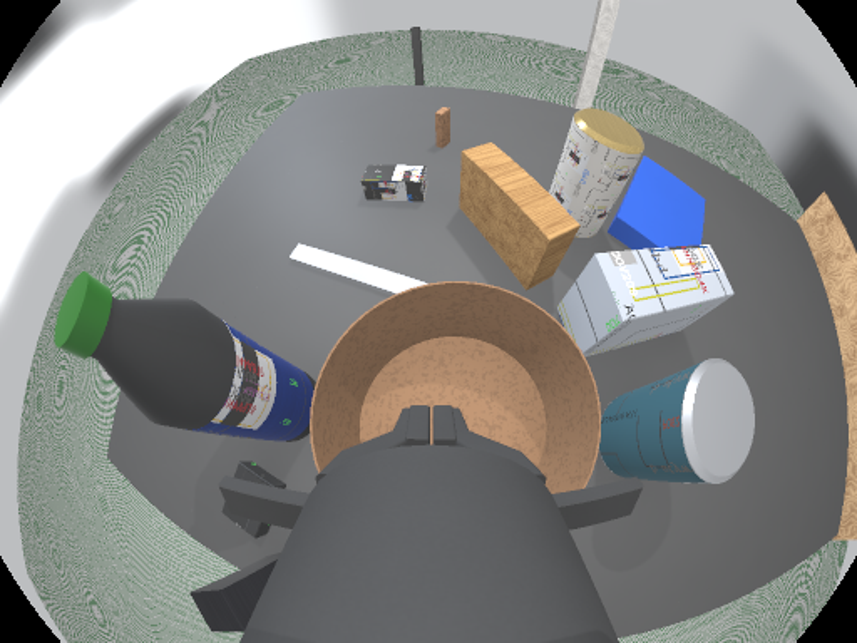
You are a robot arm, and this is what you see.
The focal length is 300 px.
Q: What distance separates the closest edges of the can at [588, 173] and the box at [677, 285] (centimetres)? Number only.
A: 6.9
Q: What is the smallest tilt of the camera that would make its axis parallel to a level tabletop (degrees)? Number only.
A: 67
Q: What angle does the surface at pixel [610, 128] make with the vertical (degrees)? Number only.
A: 90
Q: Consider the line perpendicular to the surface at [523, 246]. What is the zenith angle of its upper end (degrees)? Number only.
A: 90
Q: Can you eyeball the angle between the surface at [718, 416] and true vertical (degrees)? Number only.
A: 90
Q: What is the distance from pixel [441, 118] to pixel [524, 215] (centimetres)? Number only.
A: 19.8
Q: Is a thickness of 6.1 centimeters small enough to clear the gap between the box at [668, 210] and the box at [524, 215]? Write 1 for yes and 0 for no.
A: 1
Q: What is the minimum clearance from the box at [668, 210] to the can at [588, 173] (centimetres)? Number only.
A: 1.1
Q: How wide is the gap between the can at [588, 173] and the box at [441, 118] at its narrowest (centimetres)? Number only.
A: 15.0
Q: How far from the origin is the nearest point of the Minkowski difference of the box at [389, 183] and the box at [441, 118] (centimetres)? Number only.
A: 7.6
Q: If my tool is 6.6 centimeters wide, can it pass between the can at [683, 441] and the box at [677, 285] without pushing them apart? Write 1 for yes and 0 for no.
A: 0
